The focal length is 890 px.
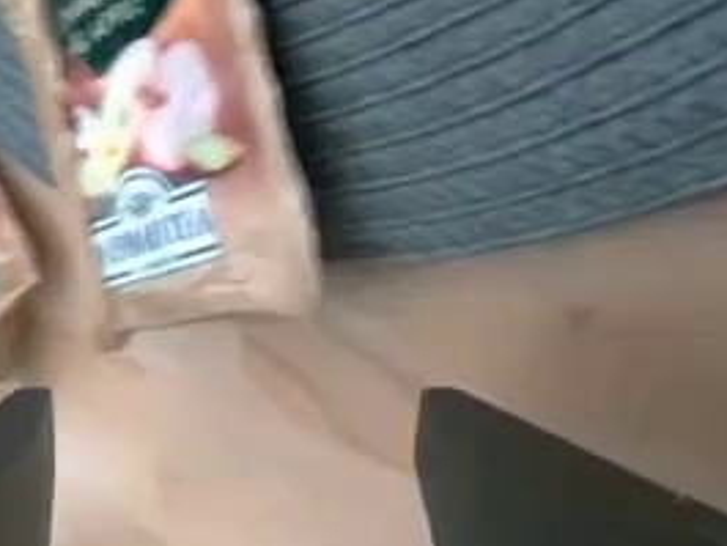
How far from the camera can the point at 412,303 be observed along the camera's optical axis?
4.91 inches

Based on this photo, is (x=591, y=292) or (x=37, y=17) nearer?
(x=591, y=292)

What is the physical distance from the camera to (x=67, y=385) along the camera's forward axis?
208 millimetres

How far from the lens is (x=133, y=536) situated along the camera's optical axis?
0.679 ft

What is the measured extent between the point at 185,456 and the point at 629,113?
116mm

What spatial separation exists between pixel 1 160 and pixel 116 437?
7.0 cm

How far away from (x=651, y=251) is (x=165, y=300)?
74 mm

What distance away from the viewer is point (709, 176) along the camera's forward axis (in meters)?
0.094

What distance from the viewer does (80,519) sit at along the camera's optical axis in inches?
8.87

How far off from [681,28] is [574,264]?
0.091ft

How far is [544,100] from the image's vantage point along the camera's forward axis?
0.335 feet

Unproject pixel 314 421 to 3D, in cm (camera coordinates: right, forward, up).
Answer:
(-0.9, 14.7, -2.4)

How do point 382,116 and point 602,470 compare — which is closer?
point 602,470

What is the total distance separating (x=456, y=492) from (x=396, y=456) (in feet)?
0.123

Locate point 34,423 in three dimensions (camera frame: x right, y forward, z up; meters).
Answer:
(-0.033, 0.086, -0.016)

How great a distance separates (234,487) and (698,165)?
107mm

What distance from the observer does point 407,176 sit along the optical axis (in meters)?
0.118

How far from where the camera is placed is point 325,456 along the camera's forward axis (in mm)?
148

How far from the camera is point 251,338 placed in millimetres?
152

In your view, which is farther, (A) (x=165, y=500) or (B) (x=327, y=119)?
(A) (x=165, y=500)

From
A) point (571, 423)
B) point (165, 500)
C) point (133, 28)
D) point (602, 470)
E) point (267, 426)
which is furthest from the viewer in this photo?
point (165, 500)

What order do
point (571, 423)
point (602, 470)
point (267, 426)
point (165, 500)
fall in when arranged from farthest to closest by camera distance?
point (165, 500) → point (267, 426) → point (571, 423) → point (602, 470)

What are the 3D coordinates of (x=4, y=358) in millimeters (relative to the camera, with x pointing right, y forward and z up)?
(-89, 210, -22)
